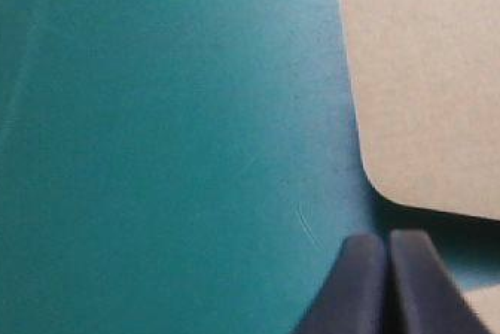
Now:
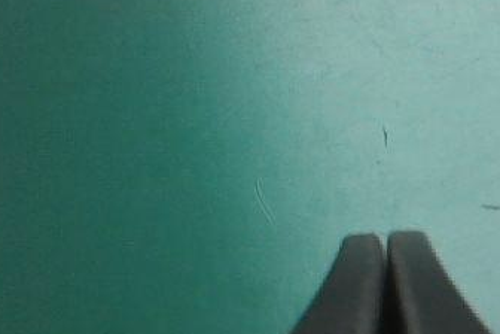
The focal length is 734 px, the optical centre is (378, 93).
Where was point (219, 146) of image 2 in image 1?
[265, 174]
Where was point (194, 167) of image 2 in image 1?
[243, 194]
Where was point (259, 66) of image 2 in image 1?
[299, 97]
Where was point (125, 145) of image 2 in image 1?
[180, 174]
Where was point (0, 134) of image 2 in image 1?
[68, 165]
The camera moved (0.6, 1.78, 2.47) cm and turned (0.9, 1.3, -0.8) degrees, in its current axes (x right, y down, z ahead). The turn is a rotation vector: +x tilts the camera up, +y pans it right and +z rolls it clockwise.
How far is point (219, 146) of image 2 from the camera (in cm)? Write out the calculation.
In image 1: (265, 174)
Lens distortion: small
Corrected for the turn = (265, 174) rotated by (-0.9, -1.3, 0.8) degrees = (246, 184)
Shift in y = 184 - 146 = 38 px
Pixels from centre = 184 - 93 = 91 px
Depth = (focal length * move down - pixels from centre * move ahead) / shift = (734 * 1.78 - 91 * 2.47) / 38 = (1306.52 - 224.77) / 38 = 1081.75 / 38 = 28.5 cm
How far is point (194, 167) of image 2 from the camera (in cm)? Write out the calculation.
In image 1: (243, 194)
Lens distortion: small
Corrected for the turn = (243, 194) rotated by (-0.9, -1.3, 0.8) degrees = (224, 204)
Shift in y = 204 - 167 = 37 px
Pixels from centre = 204 - 93 = 111 px
Depth = (focal length * move down - pixels from centre * move ahead) / shift = (734 * 1.78 - 111 * 2.47) / 37 = (1306.52 - 274.17) / 37 = 1032.35 / 37 = 27.9 cm
